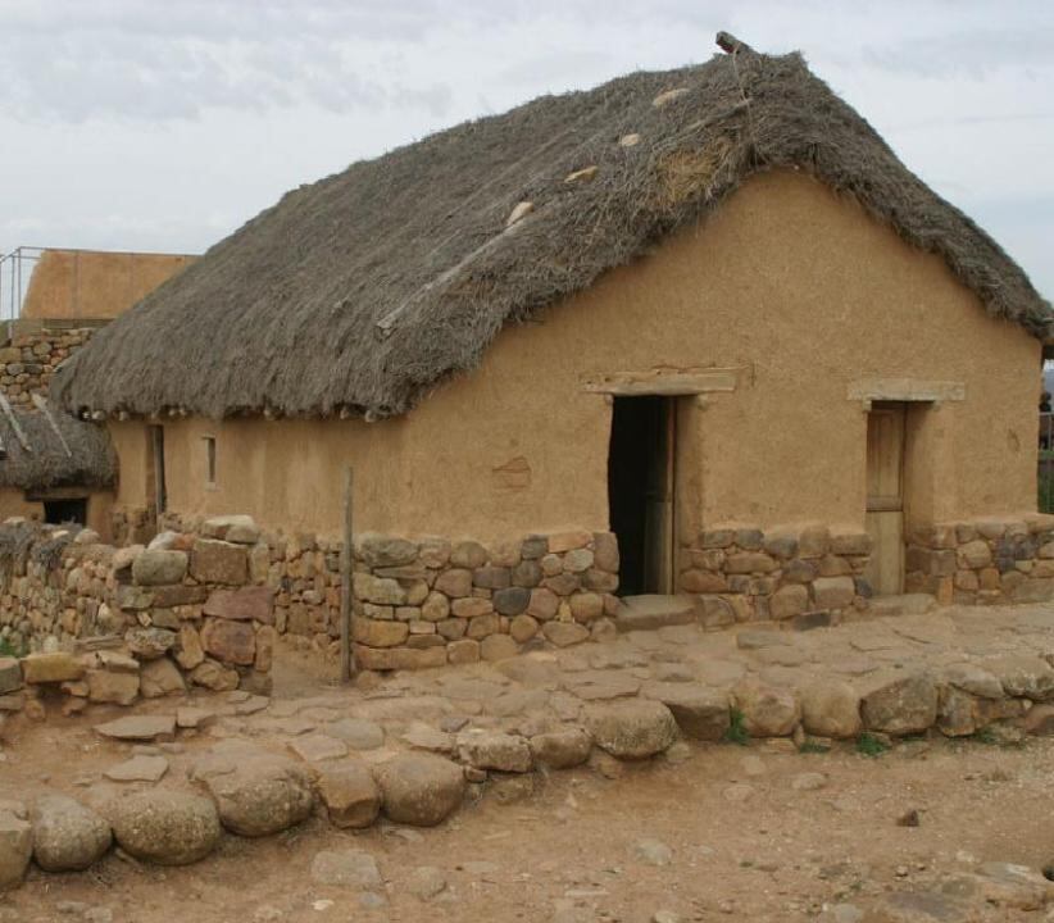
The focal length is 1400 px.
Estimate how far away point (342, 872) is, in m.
6.715
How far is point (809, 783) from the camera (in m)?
8.461
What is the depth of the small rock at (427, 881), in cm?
670.3
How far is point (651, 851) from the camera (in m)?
7.273
